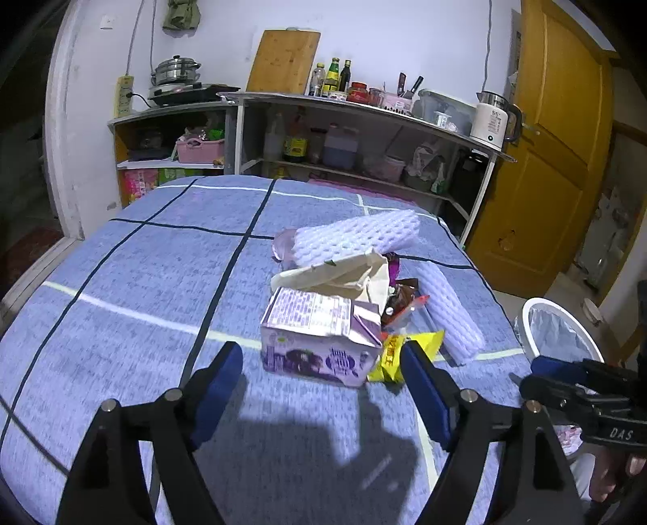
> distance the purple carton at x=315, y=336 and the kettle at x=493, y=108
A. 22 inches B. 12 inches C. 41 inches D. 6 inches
C. 41 inches
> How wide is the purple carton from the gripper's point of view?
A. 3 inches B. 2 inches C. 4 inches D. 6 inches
A. 3 inches
